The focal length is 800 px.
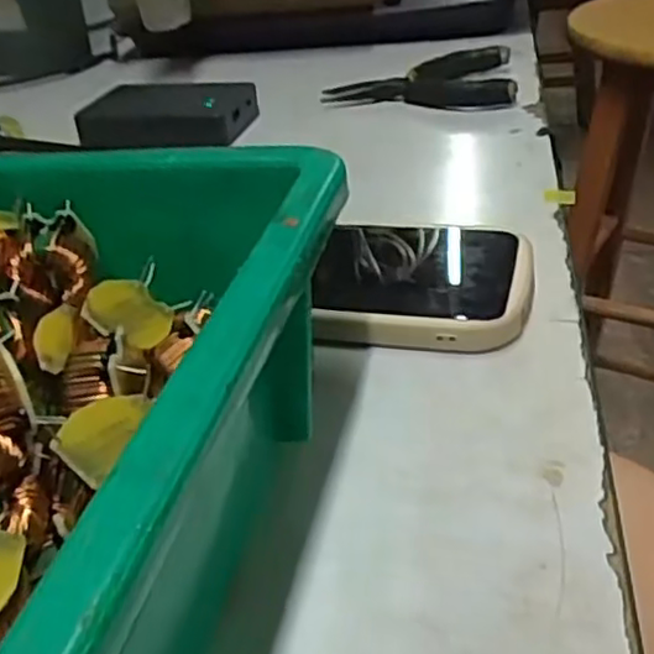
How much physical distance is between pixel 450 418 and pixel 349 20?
484 millimetres

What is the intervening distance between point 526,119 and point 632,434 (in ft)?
3.174

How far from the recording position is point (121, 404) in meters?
0.206

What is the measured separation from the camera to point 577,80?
7.045 feet

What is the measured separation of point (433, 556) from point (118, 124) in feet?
1.242

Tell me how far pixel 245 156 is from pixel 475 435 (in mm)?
116

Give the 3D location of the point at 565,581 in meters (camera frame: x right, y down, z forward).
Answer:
(0.060, 0.064, 0.202)

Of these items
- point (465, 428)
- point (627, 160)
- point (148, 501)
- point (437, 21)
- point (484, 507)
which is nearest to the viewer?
point (148, 501)

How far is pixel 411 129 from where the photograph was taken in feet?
1.648

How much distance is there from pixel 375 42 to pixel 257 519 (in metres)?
0.540

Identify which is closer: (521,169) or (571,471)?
(571,471)

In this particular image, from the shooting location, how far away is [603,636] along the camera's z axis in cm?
18.8

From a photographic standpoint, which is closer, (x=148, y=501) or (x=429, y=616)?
(x=148, y=501)

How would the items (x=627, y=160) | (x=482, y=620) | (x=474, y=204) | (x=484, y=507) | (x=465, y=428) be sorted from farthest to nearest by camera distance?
(x=627, y=160) → (x=474, y=204) → (x=465, y=428) → (x=484, y=507) → (x=482, y=620)

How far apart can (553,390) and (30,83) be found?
1.872 feet

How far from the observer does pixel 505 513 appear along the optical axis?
223mm

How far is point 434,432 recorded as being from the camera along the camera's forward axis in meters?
0.257

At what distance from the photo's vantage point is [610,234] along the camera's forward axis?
103.2cm

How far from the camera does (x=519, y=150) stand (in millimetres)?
446

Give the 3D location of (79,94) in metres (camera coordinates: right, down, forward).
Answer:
(-0.212, -0.199, 0.683)

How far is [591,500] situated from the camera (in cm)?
22.5

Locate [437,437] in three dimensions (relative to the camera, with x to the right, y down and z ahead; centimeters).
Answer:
(3.5, 3.5, 25.5)

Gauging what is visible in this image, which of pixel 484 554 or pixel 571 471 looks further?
pixel 571 471
